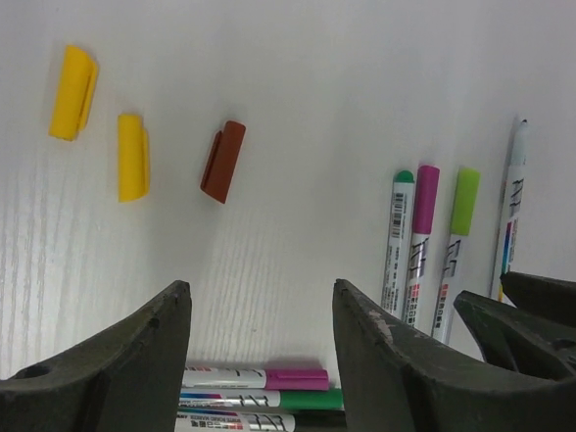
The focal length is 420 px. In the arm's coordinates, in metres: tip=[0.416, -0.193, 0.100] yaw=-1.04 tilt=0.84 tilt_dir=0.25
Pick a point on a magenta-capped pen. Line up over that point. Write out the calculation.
Magenta-capped pen: pixel (428, 171)
Spot straight below the gripper: (215, 257)
Gap right in the picture ≈ 0.129 m
Gap up in the picture ≈ 0.047 m
Picture right, in the arm's axes = (cos(yaw), sin(yaw)) = (cos(-1.04), sin(-1.04)) = (0.506, -0.862)
Picture up, in the arm's axes = (-sin(yaw), cos(yaw)) = (0.862, 0.506)
Move = gap right × picture right + gap up × picture up = 0.129 × (0.506, -0.862) + 0.047 × (0.862, 0.506) = (0.106, -0.087) m
Target = tip + move = (0.416, -0.193) + (0.106, -0.087) = (0.522, -0.280) m
Length of the move = √(0.106² + (-0.087)²) = 0.137 m
Lined up to begin with (within 0.02 m)? 0.137 ≥ 0.02, so no
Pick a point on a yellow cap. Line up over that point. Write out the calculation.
Yellow cap: pixel (78, 71)
Spot straight below the gripper: (215, 257)
Gap right in the picture ≈ -0.064 m
Gap up in the picture ≈ 0.090 m
Picture right, in the arm's axes = (cos(yaw), sin(yaw)) = (cos(-1.04), sin(-1.04)) = (0.506, -0.862)
Picture up, in the arm's axes = (-sin(yaw), cos(yaw)) = (0.862, 0.506)
Move = gap right × picture right + gap up × picture up = -0.064 × (0.506, -0.862) + 0.090 × (0.862, 0.506) = (0.045, 0.101) m
Target = tip + move = (0.416, -0.193) + (0.045, 0.101) = (0.461, -0.092) m
Length of the move = √(0.045² + 0.101²) = 0.111 m
Lined up to begin with (within 0.02 m)? 0.111 ≥ 0.02, so no
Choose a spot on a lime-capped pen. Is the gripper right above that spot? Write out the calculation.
Lime-capped pen: pixel (468, 176)
Spot straight below the gripper: (215, 257)
Gap right in the picture ≈ 0.161 m
Gap up in the picture ≈ 0.045 m
Picture right, in the arm's axes = (cos(yaw), sin(yaw)) = (cos(-1.04), sin(-1.04)) = (0.506, -0.862)
Picture up, in the arm's axes = (-sin(yaw), cos(yaw)) = (0.862, 0.506)
Move = gap right × picture right + gap up × picture up = 0.161 × (0.506, -0.862) + 0.045 × (0.862, 0.506) = (0.120, -0.116) m
Target = tip + move = (0.416, -0.193) + (0.120, -0.116) = (0.536, -0.309) m
Length of the move = √(0.120² + (-0.116)²) = 0.167 m
Lined up (within 0.02 m)? 0.167 ≥ 0.02, so no
